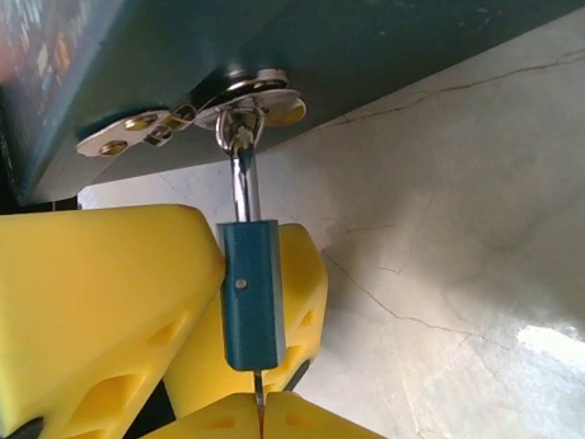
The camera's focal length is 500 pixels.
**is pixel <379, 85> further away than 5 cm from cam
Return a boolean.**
true

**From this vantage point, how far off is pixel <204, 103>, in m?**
0.079 m.

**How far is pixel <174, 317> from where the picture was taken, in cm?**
7.7 cm from the camera.

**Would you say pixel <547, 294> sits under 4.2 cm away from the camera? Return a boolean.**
false

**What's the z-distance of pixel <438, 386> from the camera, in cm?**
I'd estimate 12.2 cm.

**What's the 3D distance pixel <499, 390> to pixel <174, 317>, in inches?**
About 2.8 in apart.

